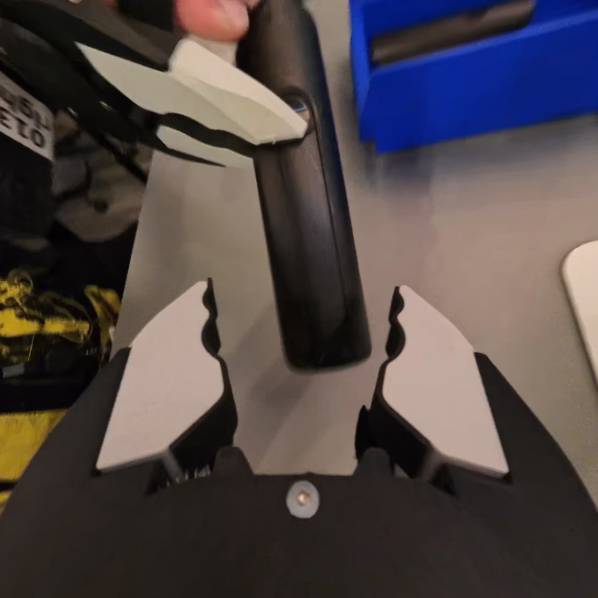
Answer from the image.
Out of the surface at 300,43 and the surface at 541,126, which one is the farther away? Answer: the surface at 541,126
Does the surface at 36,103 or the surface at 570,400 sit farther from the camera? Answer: the surface at 570,400
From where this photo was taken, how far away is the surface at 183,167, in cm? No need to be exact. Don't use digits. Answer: forty-one centimetres
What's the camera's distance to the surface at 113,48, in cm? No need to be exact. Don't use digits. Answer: eleven centimetres
